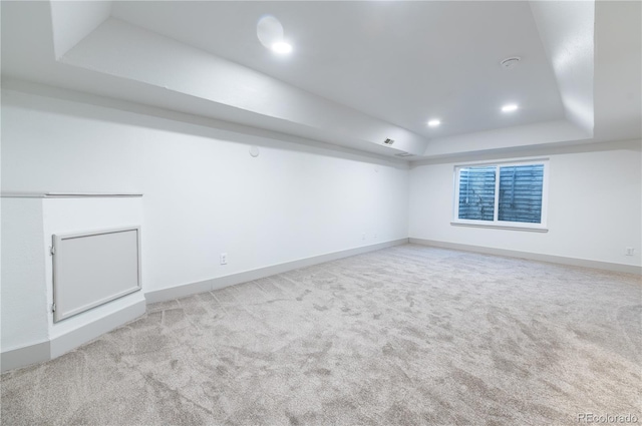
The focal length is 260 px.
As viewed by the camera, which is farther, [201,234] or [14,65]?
[201,234]

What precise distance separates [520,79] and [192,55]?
345 centimetres

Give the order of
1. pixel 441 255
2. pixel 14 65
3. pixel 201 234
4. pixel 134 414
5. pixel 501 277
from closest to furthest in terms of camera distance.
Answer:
pixel 134 414, pixel 14 65, pixel 201 234, pixel 501 277, pixel 441 255

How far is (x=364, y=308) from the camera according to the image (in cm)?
283

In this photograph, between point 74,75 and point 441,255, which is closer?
point 74,75

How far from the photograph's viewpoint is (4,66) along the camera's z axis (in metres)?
1.98

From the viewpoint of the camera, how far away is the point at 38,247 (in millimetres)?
1815

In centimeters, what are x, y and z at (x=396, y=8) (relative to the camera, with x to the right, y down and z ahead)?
(54, -145, 187)

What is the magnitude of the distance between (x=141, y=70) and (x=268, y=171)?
1.91m

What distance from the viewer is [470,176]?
6.21 meters

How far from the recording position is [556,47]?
2.09m

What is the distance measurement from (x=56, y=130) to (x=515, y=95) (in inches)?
198

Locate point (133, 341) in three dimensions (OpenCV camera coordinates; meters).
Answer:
(-1.51, 1.04, 2.13)

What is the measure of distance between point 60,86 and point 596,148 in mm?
7314

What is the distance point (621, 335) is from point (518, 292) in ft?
3.43

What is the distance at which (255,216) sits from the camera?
12.4 feet

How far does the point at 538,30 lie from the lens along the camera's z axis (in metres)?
2.08

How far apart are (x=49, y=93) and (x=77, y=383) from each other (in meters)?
2.37

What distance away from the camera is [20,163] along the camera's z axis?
2186 millimetres

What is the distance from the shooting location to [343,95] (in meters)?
3.54

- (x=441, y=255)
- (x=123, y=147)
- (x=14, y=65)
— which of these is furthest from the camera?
(x=441, y=255)

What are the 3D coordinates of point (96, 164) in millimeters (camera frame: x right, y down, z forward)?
(-2160, -464, 2539)

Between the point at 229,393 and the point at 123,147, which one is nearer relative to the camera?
the point at 229,393
